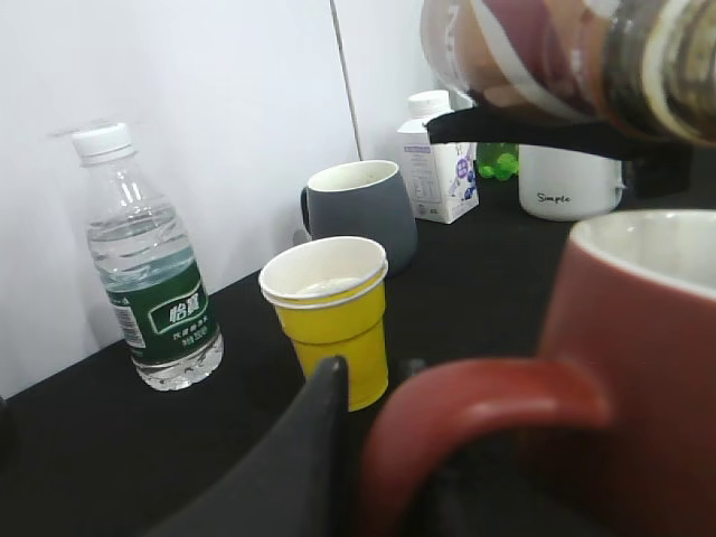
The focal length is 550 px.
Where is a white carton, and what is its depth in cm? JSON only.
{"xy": [436, 157], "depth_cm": 52.6}
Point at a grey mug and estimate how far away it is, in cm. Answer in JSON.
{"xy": [358, 206], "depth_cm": 43.7}
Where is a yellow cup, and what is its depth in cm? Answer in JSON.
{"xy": [330, 319], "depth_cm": 28.7}
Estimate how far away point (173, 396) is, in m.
0.361
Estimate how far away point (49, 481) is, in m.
0.309
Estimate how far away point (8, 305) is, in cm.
38.9
